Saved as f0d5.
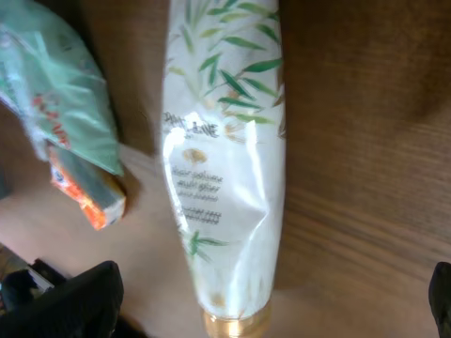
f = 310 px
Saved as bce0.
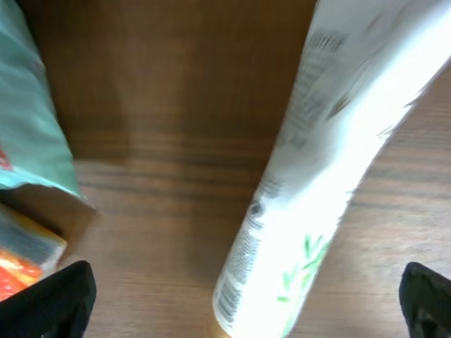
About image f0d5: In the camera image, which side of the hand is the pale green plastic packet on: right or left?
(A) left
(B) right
(A)
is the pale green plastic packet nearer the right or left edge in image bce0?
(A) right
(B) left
(B)
